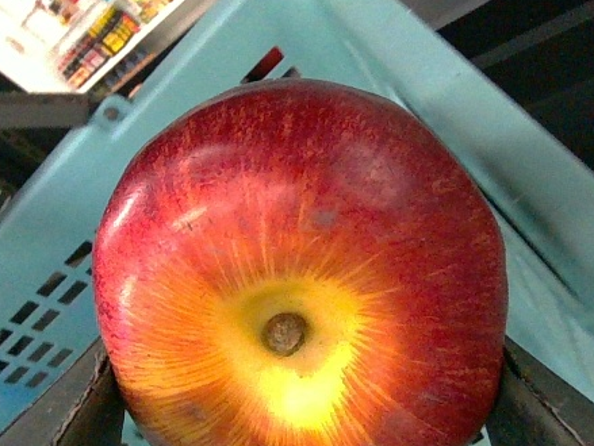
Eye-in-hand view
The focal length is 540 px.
(1) Which is farther out, the point at (x=470, y=235) or the point at (x=163, y=110)?
Solution: Farther: the point at (x=163, y=110)
(2) How far off is the point at (x=305, y=302) from whoever took this picture?
Solution: Depth: 7.8 cm.
(3) Out of the point at (x=273, y=420) and the point at (x=83, y=150), which is closer in?
Solution: It looks like the point at (x=273, y=420) is nearer.
